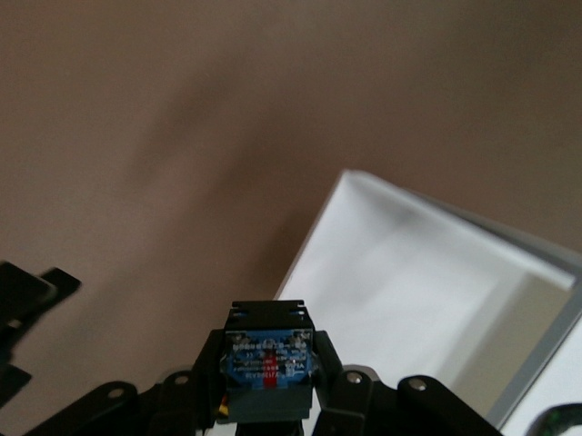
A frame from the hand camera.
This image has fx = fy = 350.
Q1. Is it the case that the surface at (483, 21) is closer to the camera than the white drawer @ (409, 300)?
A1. no

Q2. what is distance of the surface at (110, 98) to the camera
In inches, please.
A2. about 15.7 inches

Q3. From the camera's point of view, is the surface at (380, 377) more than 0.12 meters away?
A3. yes

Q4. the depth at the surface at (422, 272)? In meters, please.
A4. about 0.256 meters

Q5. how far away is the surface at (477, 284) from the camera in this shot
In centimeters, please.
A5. about 26.2 centimeters

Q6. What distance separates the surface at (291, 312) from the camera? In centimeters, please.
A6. about 14.9 centimeters

